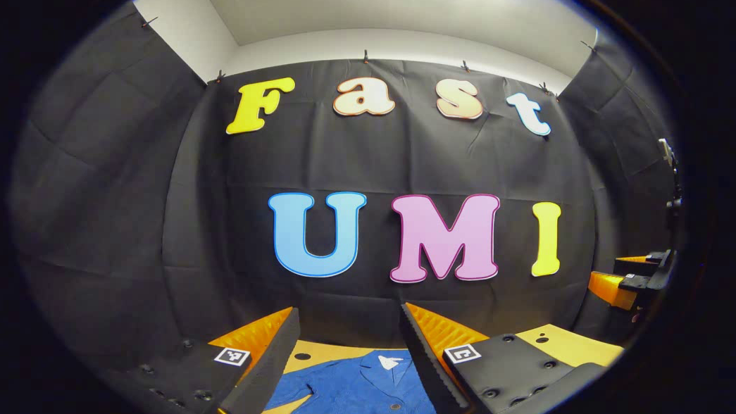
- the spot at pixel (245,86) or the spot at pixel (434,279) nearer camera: the spot at pixel (434,279)
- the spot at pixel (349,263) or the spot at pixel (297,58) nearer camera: the spot at pixel (349,263)
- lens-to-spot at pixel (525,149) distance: 67.6 cm
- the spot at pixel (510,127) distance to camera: 69.7 cm
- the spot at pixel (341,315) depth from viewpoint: 69.5 cm
